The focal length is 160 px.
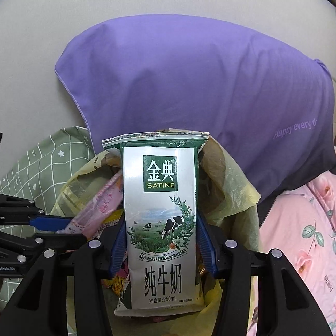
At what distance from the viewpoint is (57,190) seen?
257 mm

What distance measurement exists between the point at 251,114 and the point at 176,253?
295 millimetres

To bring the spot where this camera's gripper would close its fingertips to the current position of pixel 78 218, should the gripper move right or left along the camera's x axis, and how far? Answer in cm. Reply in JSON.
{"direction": "left", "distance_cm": 8.4}

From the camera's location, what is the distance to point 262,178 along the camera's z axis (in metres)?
0.39

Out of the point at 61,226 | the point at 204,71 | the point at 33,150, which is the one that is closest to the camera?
the point at 61,226

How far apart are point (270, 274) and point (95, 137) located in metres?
0.29

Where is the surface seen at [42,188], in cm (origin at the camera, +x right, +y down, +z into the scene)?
(-26.8, 4.2, 26.2)

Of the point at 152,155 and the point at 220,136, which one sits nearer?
the point at 152,155

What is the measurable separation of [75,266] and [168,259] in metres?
0.06

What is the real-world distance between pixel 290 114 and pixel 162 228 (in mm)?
455

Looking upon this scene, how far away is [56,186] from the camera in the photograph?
0.26 metres

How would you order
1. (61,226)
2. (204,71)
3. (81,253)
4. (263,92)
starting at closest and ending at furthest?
(81,253)
(61,226)
(204,71)
(263,92)

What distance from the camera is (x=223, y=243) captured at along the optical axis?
7.6 centimetres

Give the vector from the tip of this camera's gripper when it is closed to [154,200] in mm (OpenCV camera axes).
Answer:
(-5, -20, -27)

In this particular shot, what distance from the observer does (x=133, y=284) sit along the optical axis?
0.09 metres

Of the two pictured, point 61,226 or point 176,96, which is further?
point 176,96

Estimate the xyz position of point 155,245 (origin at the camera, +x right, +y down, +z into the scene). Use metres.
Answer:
(-0.008, 0.050, 0.095)

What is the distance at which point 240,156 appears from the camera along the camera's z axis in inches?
13.20

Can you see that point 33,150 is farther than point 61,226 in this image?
Yes

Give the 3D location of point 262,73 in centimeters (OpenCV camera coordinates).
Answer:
(19.6, -19.4, 24.5)

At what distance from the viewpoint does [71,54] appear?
196 mm

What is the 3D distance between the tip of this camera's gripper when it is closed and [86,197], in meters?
0.12

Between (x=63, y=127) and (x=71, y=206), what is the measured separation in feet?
0.80

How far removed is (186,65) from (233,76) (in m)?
0.08

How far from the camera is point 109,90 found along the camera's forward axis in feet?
0.71

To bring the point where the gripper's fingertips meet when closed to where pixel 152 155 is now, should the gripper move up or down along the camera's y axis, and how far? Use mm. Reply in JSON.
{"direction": "up", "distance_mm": 49}

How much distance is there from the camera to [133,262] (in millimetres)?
91
